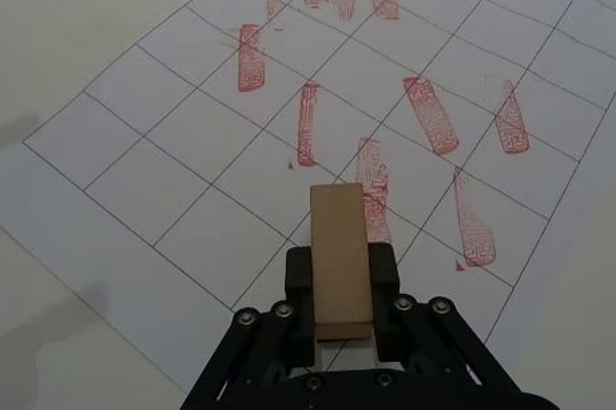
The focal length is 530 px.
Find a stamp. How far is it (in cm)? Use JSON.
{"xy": [432, 116], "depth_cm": 21.4}
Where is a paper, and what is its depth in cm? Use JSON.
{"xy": [414, 48], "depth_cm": 22.7}
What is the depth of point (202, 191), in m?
0.205
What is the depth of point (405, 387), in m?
0.116
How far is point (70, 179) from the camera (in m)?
0.209
